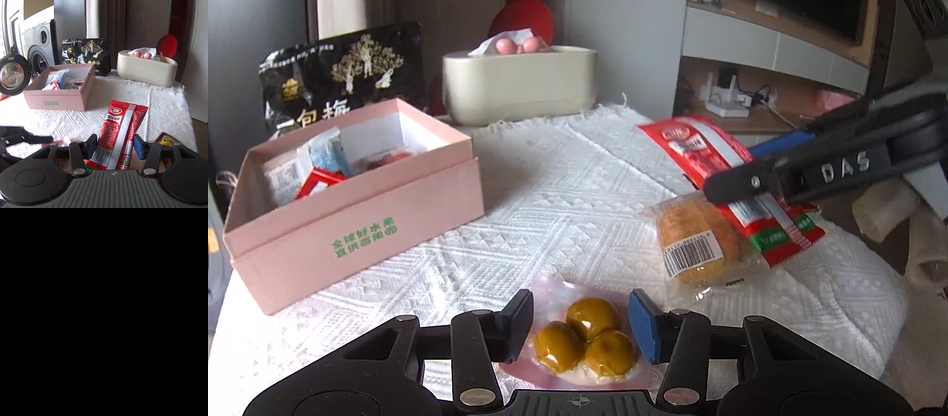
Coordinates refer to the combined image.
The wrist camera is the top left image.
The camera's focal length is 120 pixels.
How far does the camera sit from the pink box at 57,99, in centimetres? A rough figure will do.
31 centimetres
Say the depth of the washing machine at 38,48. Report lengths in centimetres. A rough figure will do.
89 centimetres
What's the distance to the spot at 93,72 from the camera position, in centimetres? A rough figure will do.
44 centimetres
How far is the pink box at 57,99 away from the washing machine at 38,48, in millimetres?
906 millimetres
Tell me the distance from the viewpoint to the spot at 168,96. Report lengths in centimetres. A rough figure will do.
38 centimetres
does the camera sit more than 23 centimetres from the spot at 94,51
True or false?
True
